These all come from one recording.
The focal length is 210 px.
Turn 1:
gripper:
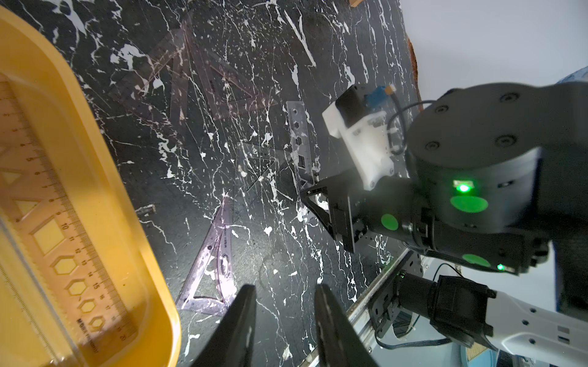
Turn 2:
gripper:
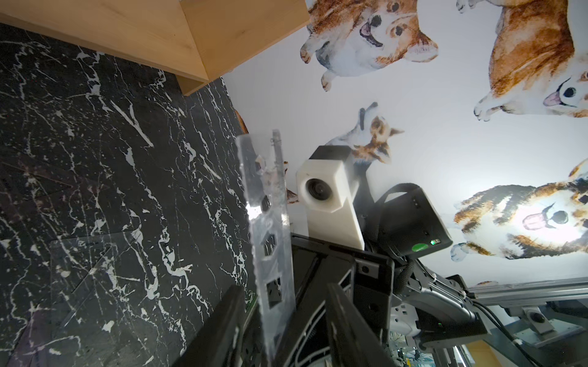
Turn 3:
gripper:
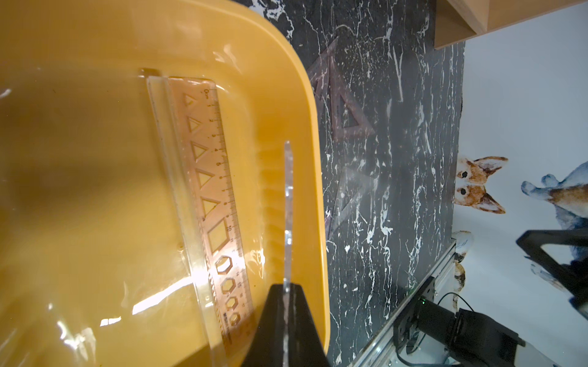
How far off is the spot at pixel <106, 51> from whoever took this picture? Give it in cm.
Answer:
10.8 centimeters
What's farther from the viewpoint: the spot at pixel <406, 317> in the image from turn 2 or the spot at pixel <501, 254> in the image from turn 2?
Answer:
The spot at pixel <501, 254> in the image from turn 2
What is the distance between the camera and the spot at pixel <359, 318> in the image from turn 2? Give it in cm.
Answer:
7.2 centimeters
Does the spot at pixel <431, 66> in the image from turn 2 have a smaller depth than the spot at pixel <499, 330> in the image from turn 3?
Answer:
No
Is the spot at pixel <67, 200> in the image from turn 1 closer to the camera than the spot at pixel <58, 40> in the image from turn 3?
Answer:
No
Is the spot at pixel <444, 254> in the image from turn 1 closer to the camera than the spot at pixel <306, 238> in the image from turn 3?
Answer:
No
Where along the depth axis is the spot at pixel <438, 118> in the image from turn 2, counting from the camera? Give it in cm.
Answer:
56.8 centimeters
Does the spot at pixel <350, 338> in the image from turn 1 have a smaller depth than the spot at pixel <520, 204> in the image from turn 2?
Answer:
Yes
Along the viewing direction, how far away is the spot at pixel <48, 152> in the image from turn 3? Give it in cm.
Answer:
10.3 centimeters
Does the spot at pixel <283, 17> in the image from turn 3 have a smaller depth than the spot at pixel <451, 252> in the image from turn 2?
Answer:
Yes
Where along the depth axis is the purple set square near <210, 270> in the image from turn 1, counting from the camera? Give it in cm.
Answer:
21.6 centimeters
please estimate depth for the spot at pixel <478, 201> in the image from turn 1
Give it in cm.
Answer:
11.8 centimeters
